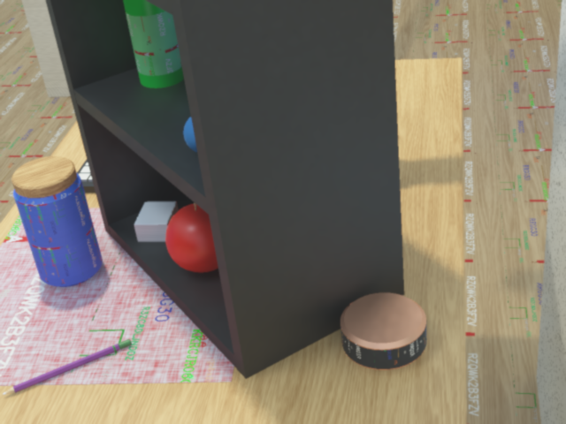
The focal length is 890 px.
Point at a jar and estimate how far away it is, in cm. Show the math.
Position in the image: (57, 221)
Edge pixels: (39, 158), (75, 284)
Apparent span = √((75 - 39)² + (284 - 158)²) = 131 px
True span ≈ 15.1 cm
Depth = focal length · true span / apparent span = 890 · 15.1 / 131 = 102.6 cm
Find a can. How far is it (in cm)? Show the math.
Position in the image: (384, 331)
Edge pixels: (340, 331), (426, 331)
Apparent span = 426 - 340 = 86 px
True span ≈ 8.3 cm
Depth = focal length · true span / apparent span = 890 · 8.3 / 86 = 85.9 cm
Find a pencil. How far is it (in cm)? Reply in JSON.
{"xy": [69, 367], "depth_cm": 91.3}
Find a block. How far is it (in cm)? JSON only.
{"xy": [155, 221], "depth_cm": 105.7}
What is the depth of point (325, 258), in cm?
87.0
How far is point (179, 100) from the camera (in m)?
0.95
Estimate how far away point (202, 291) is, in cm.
97.5
